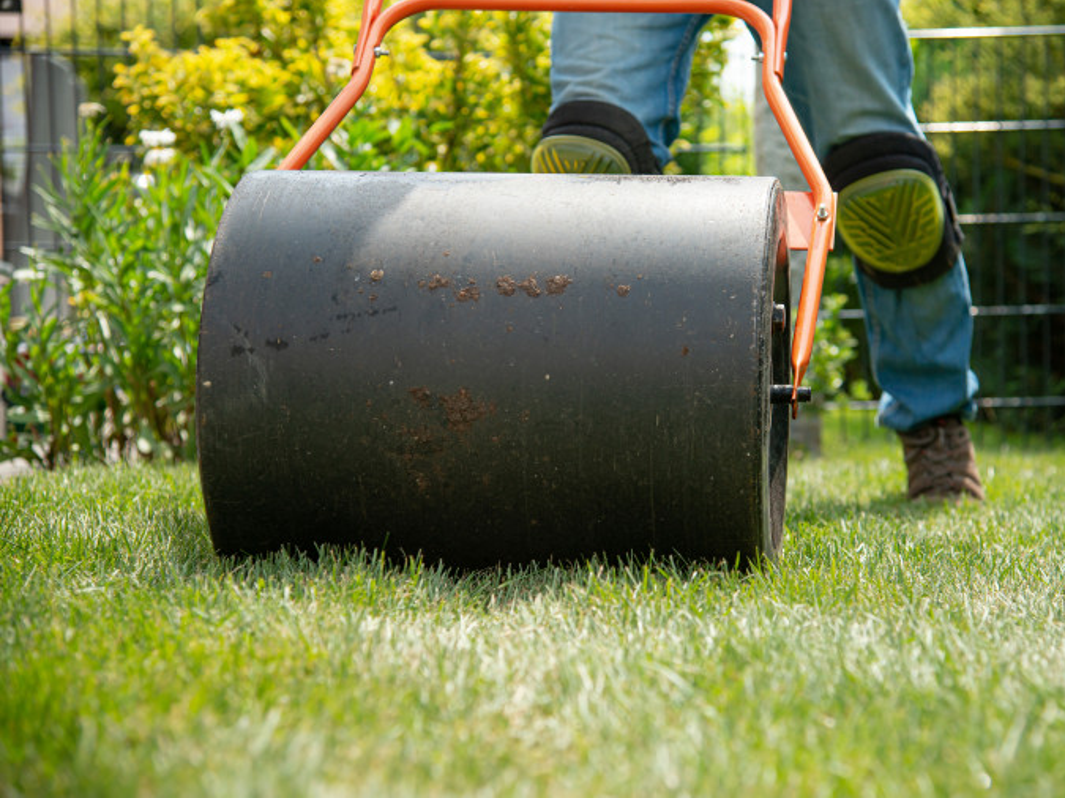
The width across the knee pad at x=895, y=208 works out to 0.15 m.
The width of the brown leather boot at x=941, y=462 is 0.11 m.
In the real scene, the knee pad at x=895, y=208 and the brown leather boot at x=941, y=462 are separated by 0.40 m, point to point.
